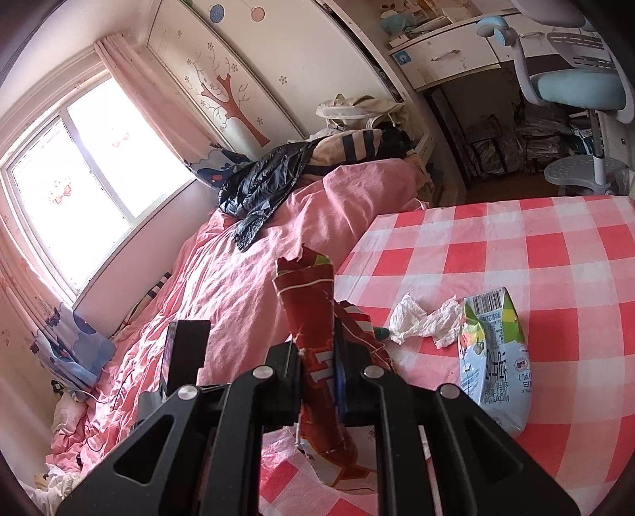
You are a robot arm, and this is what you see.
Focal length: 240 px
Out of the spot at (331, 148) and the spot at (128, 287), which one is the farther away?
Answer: the spot at (128, 287)
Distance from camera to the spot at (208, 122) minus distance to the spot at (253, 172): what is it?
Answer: 14.6 in
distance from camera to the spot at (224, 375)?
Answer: 13.0 in
